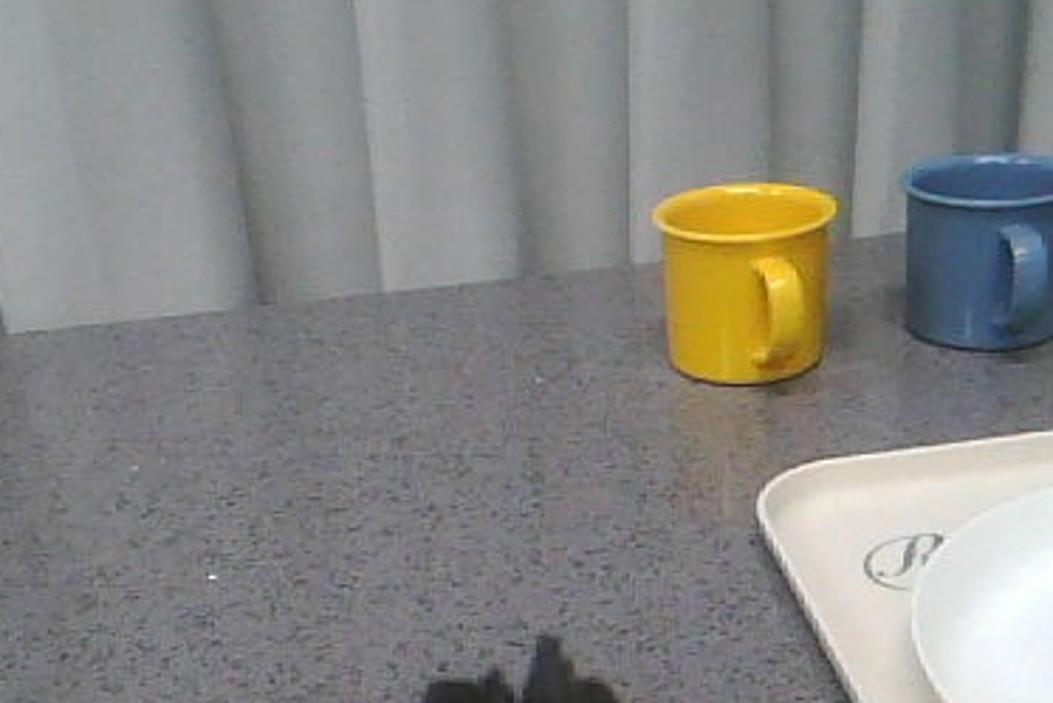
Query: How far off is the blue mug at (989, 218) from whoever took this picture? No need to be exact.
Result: 0.56 m
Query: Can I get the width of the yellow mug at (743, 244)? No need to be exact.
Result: 0.07 m
